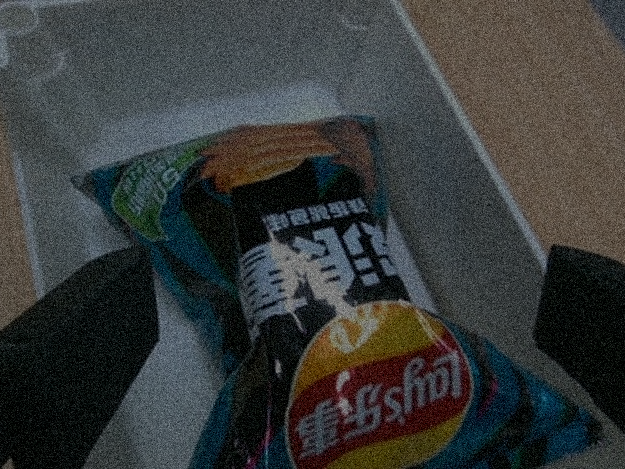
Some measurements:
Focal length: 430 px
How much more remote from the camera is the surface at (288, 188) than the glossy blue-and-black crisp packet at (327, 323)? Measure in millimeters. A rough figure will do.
22 millimeters.
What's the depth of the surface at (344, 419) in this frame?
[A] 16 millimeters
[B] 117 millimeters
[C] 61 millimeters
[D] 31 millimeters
[B]
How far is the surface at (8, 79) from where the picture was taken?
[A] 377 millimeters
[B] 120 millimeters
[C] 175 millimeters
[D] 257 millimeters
[C]
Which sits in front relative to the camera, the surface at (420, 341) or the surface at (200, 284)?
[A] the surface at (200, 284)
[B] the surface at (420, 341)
[B]
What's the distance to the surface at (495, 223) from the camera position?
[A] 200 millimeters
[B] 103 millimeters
[A]
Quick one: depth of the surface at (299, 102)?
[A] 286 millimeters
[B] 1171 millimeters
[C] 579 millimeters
[A]
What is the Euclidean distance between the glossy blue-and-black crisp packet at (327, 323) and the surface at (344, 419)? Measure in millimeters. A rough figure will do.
27 millimeters.
